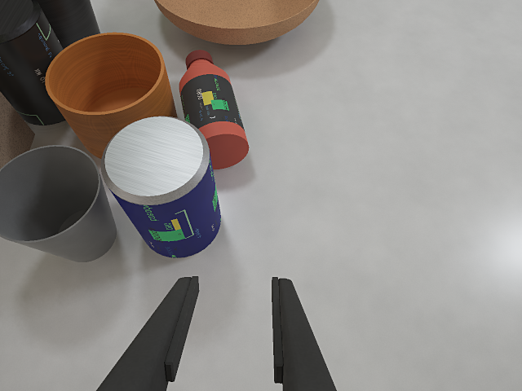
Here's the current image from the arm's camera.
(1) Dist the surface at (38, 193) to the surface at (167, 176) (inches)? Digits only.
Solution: 5.5
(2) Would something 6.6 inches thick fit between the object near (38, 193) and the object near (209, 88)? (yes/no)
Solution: no
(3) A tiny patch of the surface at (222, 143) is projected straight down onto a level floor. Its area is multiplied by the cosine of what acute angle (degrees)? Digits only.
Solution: 90
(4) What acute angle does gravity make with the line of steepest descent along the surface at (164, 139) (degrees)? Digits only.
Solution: 90
